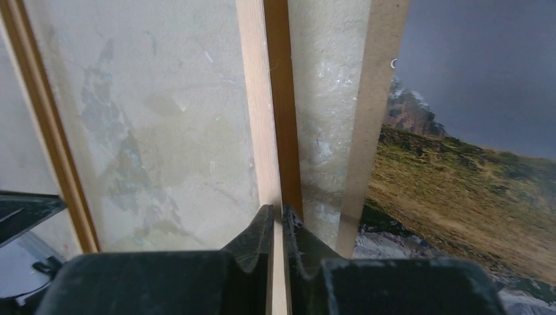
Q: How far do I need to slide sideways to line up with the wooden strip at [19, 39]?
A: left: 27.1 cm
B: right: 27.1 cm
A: A
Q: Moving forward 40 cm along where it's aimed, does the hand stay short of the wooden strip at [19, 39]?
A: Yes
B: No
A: B
